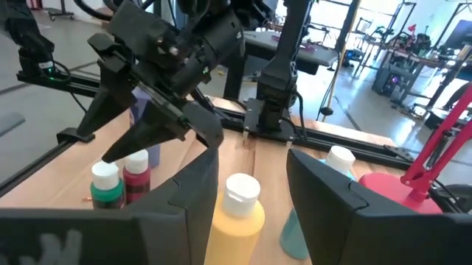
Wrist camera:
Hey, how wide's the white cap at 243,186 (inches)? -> Probably around 1.0 inches.
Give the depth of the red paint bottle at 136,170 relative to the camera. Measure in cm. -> Maybe 28.9 centimeters.
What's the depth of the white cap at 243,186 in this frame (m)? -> I'd say 0.184 meters.
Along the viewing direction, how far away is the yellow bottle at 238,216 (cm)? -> I'd say 18.6 centimeters.
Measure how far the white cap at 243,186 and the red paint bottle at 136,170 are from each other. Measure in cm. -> Around 16.4 centimeters.
